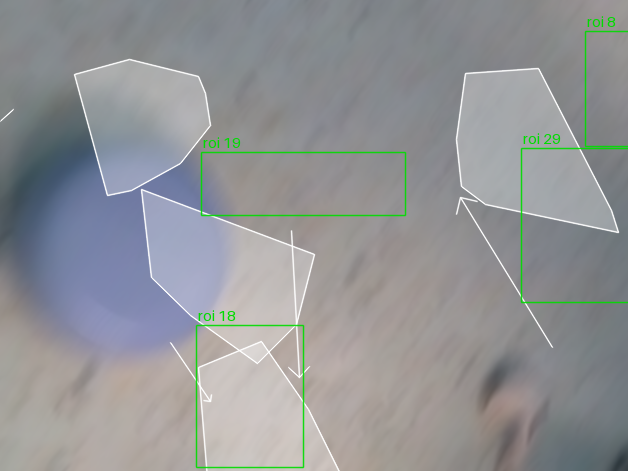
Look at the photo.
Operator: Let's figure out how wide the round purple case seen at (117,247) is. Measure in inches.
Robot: 1.9 inches.
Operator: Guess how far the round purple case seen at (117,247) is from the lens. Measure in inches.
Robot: 7.5 inches.
